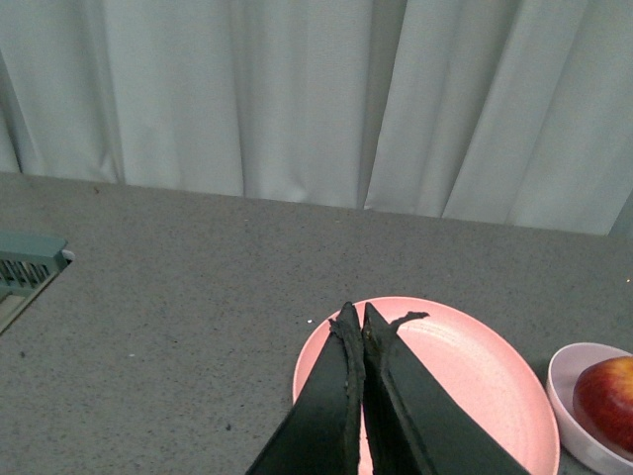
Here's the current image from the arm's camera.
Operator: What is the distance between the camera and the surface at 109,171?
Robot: 67.8 centimeters.
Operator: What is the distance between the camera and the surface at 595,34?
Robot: 47.4 centimeters.
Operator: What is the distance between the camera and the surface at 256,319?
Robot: 44.7 centimeters.
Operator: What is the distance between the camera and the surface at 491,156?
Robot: 56.5 centimeters.
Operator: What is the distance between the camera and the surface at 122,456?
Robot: 32.0 centimeters.
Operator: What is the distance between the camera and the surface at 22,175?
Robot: 69.7 centimeters.
